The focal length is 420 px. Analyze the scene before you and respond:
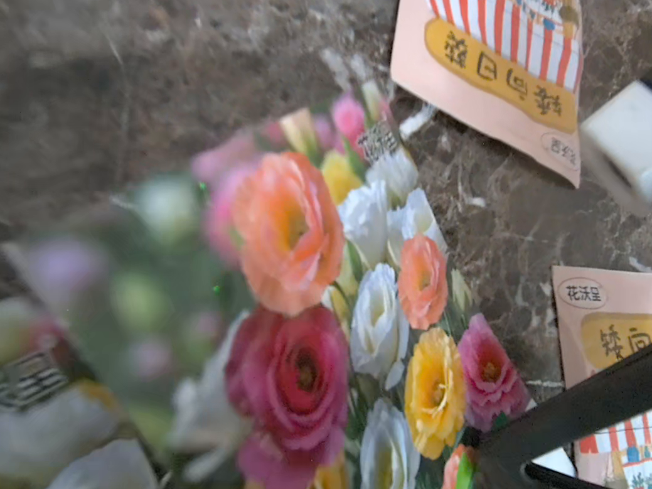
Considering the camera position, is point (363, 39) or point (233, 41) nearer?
point (233, 41)

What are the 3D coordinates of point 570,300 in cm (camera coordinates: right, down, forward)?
(10.9, 2.3, 17.8)

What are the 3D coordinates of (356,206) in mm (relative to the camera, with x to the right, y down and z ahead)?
(10, -11, 126)

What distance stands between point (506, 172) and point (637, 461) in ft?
0.42

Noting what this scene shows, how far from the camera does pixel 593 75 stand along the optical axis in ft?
0.73

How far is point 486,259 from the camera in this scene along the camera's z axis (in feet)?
0.54

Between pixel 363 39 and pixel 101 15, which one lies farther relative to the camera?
pixel 363 39

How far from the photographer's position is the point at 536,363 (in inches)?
6.49

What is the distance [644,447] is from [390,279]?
145 millimetres

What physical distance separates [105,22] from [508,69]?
0.16 metres

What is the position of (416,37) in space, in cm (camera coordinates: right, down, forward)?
(3.8, -7.9, 16.9)

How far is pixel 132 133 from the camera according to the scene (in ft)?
0.40

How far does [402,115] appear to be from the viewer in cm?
16.1

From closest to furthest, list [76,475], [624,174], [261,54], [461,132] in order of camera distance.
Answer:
[76,475], [624,174], [261,54], [461,132]

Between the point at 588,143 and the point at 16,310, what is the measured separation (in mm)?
165

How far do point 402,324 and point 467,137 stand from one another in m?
0.09

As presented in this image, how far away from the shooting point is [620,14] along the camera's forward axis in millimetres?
247

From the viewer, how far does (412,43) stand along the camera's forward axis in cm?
16.8

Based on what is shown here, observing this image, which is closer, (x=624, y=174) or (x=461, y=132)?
(x=624, y=174)

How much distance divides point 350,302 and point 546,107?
5.81 inches

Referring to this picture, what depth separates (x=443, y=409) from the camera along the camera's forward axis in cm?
13.4

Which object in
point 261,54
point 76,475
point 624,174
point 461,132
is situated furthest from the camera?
point 461,132

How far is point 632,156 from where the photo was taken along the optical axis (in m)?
0.12
